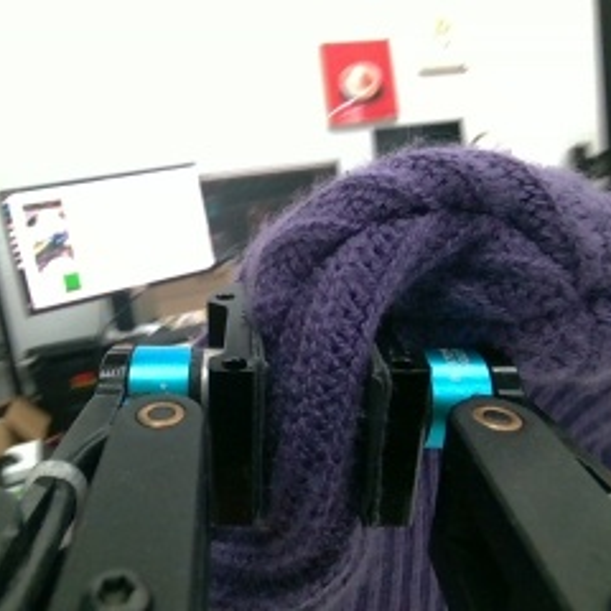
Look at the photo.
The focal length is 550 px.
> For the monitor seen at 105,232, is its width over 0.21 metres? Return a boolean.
true
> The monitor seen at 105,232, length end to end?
around 0.60 metres
